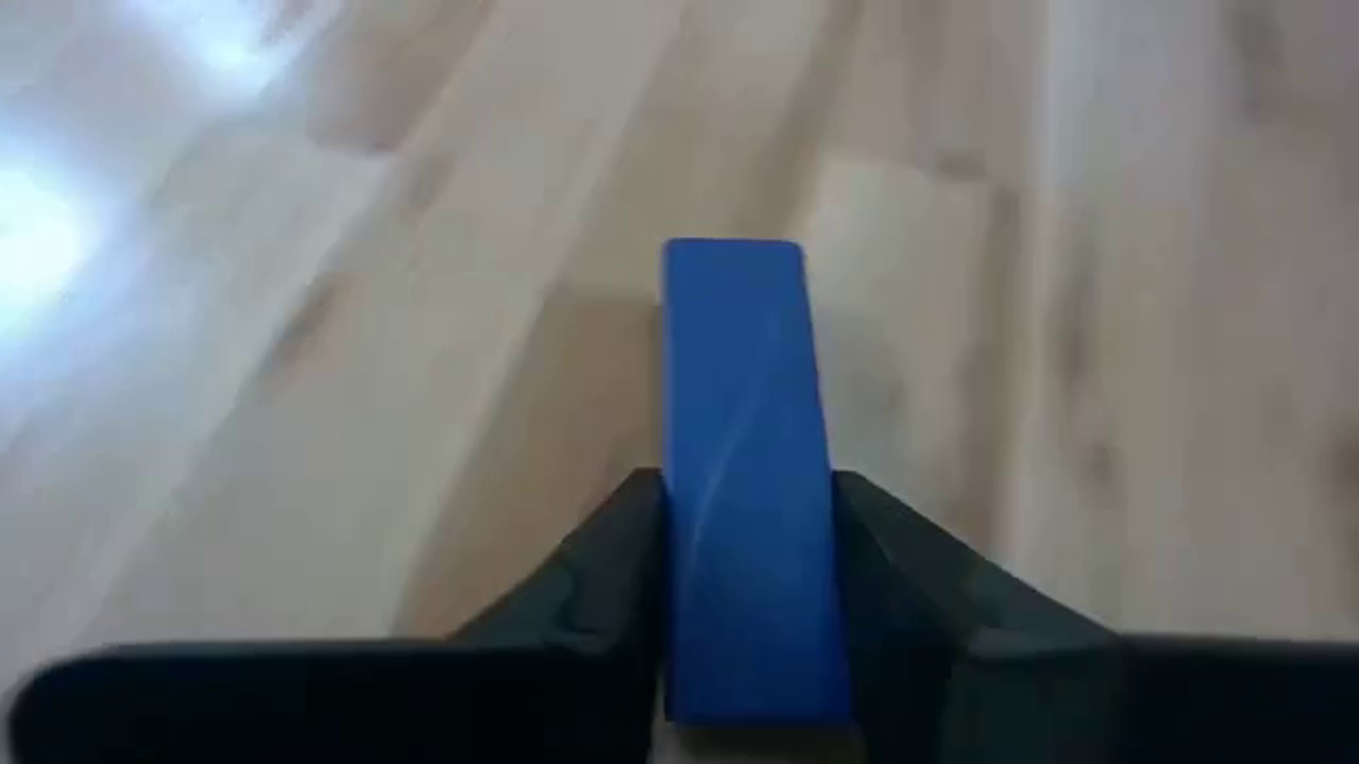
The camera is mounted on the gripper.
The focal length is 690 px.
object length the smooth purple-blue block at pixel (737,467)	7.1 cm
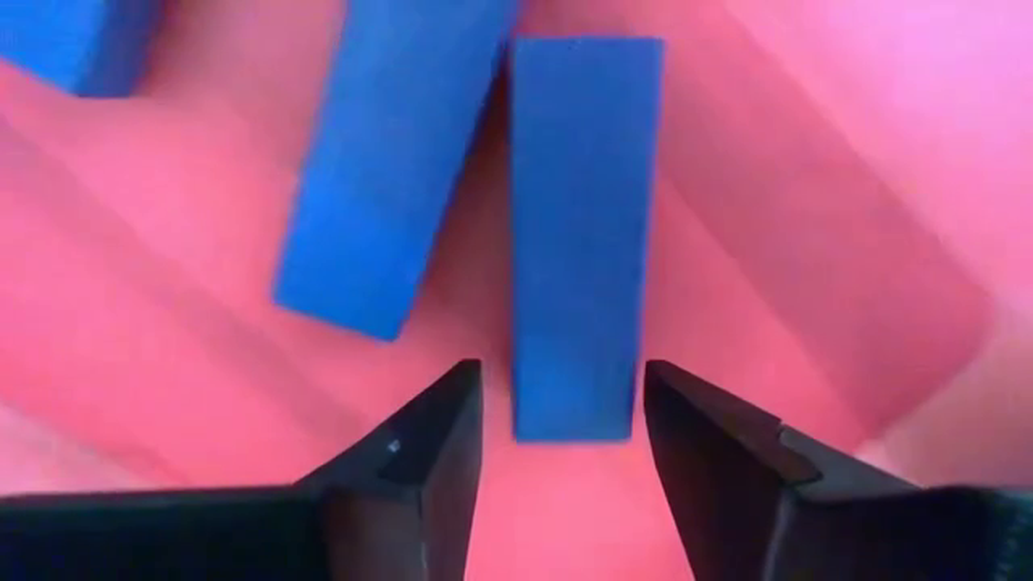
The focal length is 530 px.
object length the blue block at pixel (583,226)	7.4 cm
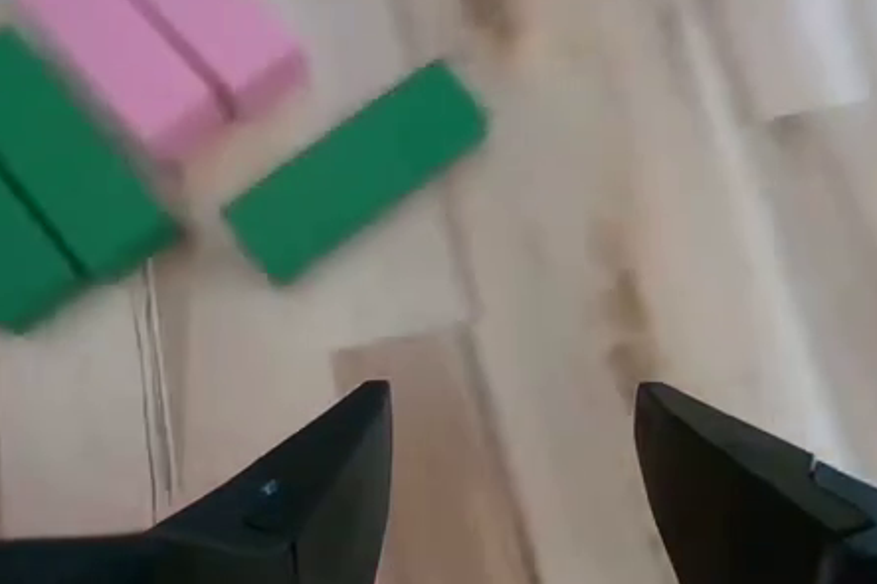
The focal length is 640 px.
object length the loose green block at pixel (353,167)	7.3 cm
